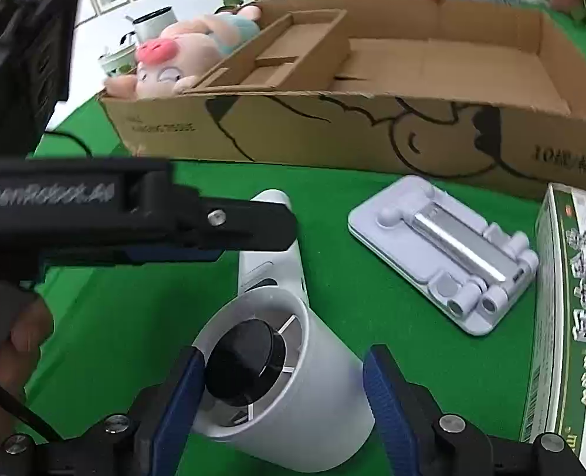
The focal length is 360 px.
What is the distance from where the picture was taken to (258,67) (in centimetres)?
35.2

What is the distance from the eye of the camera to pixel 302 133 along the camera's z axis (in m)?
0.240

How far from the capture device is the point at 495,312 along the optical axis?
5.73 inches

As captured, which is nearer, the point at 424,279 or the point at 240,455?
the point at 240,455

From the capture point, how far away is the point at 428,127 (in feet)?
0.656

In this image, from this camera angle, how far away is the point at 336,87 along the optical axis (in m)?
0.357

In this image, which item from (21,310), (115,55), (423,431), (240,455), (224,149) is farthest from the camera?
(115,55)

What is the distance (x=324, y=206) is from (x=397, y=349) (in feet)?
0.355

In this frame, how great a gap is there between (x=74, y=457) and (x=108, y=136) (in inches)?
16.66

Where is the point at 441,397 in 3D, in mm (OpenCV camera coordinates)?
(67, 70, 140)

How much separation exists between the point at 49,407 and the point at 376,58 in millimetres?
475

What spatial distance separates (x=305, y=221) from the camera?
229 mm

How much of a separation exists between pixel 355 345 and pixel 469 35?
1.547 ft

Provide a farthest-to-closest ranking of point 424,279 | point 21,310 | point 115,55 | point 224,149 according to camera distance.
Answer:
1. point 115,55
2. point 224,149
3. point 424,279
4. point 21,310

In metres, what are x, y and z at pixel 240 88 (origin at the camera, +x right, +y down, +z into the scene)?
(-0.036, -0.105, 0.237)

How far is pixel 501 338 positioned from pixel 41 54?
23.6cm

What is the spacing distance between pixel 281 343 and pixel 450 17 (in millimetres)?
502

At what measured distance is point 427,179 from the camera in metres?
0.232

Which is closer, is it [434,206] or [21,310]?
[21,310]

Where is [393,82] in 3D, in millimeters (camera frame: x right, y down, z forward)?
(106, -163, 346)

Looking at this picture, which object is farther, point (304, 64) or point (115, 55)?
point (115, 55)

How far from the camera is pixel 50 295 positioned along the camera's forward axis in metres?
0.230

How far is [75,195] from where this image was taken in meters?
0.073
